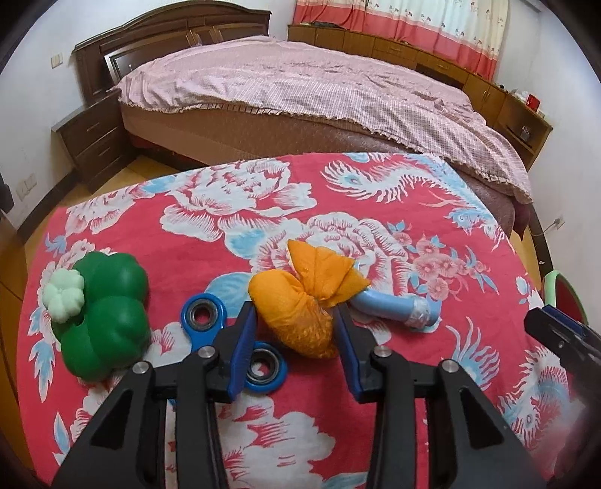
In the comparison between the orange tied bag at (301, 301) and the pink cover at (319, 87), the closer to the camera is the orange tied bag.
The estimated distance from the orange tied bag at (301, 301) to the light blue crumpled tube at (398, 307) is 6 centimetres.
The red flowered tablecloth at (244, 211) and the pink cover at (319, 87) are 62 centimetres apart.
The range from the camera to the blue fidget spinner at (202, 336) is 12 centimetres.
Between the point at (393, 89) and the light blue crumpled tube at (398, 307), the nearer to the camera turns out to be the light blue crumpled tube at (398, 307).
The distance separating the point at (382, 160) and the blue fidget spinner at (202, 336) is roughly 26 centimetres.
